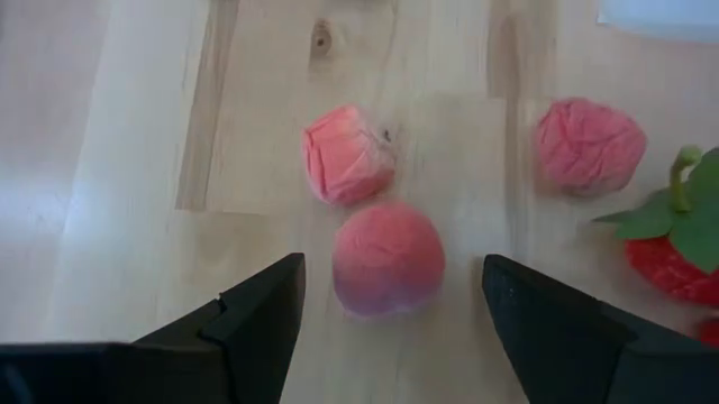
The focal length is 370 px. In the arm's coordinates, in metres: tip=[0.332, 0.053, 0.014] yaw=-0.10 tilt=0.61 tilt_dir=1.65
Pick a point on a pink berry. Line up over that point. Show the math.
Pink berry: at (388, 253)
Where the gripper would land: (396, 269)
Gap right in the picture ≈ -0.001 m
Gap up in the picture ≈ 0.004 m
Picture right, in the arm's axes = (cos(yaw), sin(yaw)) = (cos(-0.10), sin(-0.10)) = (0.995, -0.100)
Picture up, in the arm's axes = (-sin(yaw), cos(yaw)) = (0.100, 0.995)
Move = gap right * picture right + gap up * picture up = -0.001 * (0.995, -0.100) + 0.004 * (0.100, 0.995) = (-0.001, 0.004) m
Target = tip + move = (0.332, 0.053) + (-0.001, 0.004) = (0.331, 0.057) m
Length of the move = sqrt((-0.001)^2 + 0.004^2) = 0.004 m
Lined up before moving (within 0.02 m)? 0.004 < 0.02, so yes
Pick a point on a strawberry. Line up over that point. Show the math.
Strawberry: at (674, 247)
Where the gripper would land: (396, 269)
Gap right in the picture ≈ 0.070 m
Gap up in the picture ≈ 0.004 m
Picture right, in the arm's axes = (cos(yaw), sin(yaw)) = (cos(-0.10), sin(-0.10)) = (0.995, -0.100)
Picture up, in the arm's axes = (-sin(yaw), cos(yaw)) = (0.100, 0.995)
Move = gap right * picture right + gap up * picture up = 0.070 * (0.995, -0.100) + 0.004 * (0.100, 0.995) = (0.070, -0.003) m
Target = tip + move = (0.332, 0.053) + (0.070, -0.003) = (0.402, 0.050) m
Length of the move = sqrt(0.070^2 + (-0.003)^2) = 0.070 m
Lined up before moving (within 0.02 m)? 0.070 >= 0.02, so no
